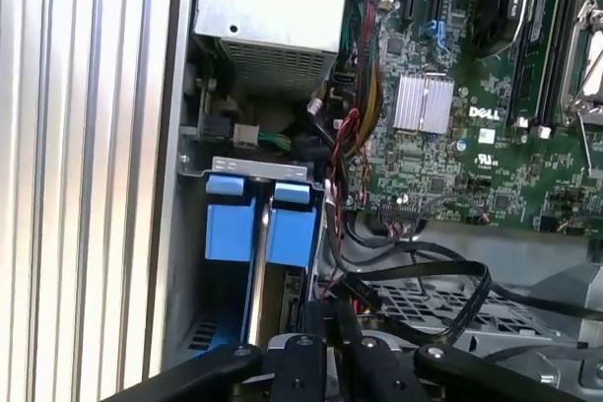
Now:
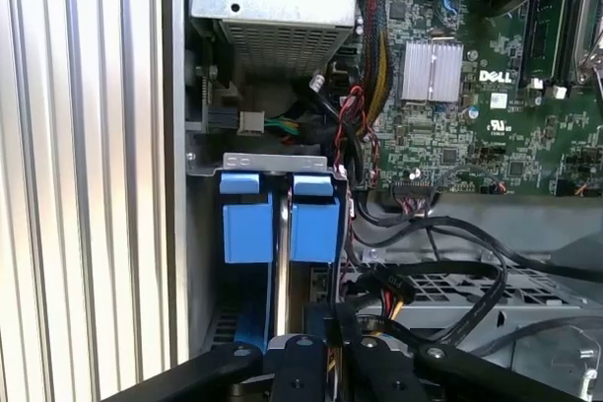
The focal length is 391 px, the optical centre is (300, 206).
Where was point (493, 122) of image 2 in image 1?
[480, 156]
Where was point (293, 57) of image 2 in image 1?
[288, 79]
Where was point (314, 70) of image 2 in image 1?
[311, 93]
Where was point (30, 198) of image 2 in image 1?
[36, 193]
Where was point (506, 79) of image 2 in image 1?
[495, 116]
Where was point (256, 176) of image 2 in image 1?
[241, 180]
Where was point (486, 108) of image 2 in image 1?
[474, 142]
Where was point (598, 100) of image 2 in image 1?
[581, 143]
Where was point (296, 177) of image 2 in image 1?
[277, 184]
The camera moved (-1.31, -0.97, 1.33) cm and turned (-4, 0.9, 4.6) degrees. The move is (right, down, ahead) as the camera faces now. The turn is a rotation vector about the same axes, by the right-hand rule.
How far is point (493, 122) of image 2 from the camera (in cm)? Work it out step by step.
Match in image 1: (480, 156)
Lens distortion: small
With the camera's turn undone = (480, 156) rotated by (4, -0.9, -4.6) degrees = (469, 114)
Shift in x = 469 − 493 = -24 px
Pixels from centre = 469 − 300 = 169 px
Depth = (focal length × move right − pixels from centre × move ahead) ÷ shift = (391 × (-1.31) − 169 × 1.33) ÷ (-24) = (-512.21 − 224.77) ÷ (-24) = -736.98 ÷ (-24) = 30.7 cm
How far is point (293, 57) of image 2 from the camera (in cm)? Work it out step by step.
Match in image 1: (288, 79)
Lens distortion: small
With the camera's turn undone = (288, 79) rotated by (4, -0.9, -4.6) degrees = (270, 50)
Shift in x = 270 − 293 = -23 px
Pixels from centre = 270 − 300 = -30 px
Depth = (focal length × move right − pixels from centre × move ahead) ÷ shift = (391 × (-1.31) − (-30) × 1.33) ÷ (-23) = (-512.21 − (-39.9)) ÷ (-23) = -472.31 ÷ (-23) = 20.5 cm
